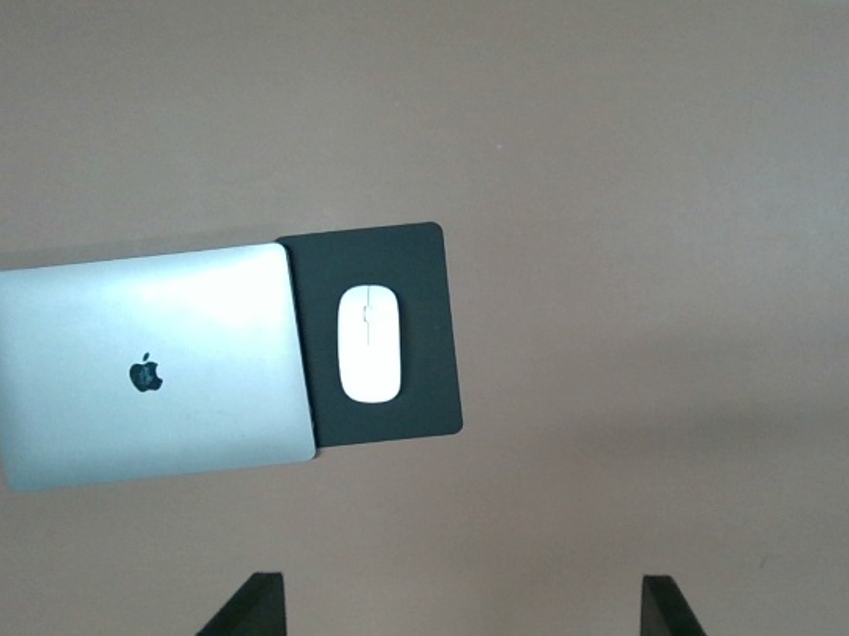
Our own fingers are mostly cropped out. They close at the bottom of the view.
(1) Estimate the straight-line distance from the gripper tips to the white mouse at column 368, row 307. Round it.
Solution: 17 in
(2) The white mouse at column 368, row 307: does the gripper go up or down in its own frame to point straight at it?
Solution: up
